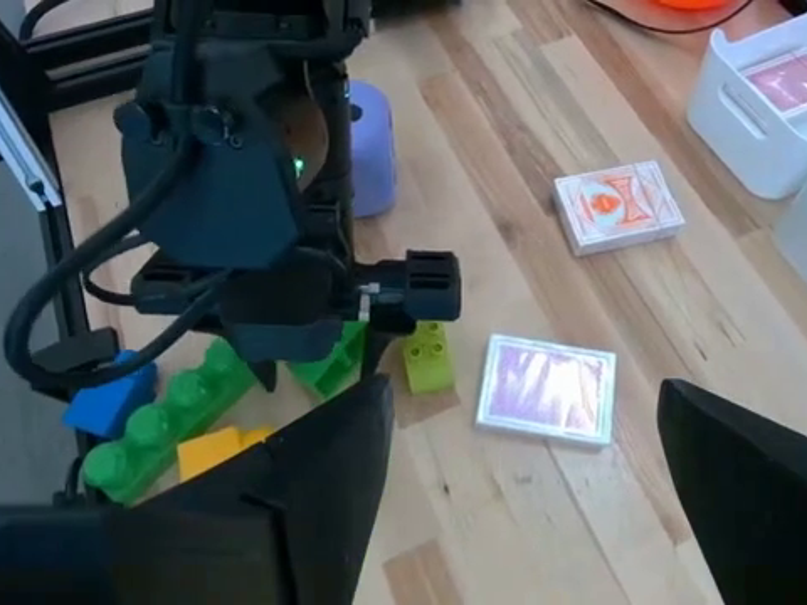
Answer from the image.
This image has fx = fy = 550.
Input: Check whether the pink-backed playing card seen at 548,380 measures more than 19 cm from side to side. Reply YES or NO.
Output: NO
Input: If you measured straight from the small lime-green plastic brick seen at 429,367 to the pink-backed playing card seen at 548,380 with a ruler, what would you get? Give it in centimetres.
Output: around 8.4 cm
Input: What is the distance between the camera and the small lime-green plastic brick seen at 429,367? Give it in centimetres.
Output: around 38.7 cm
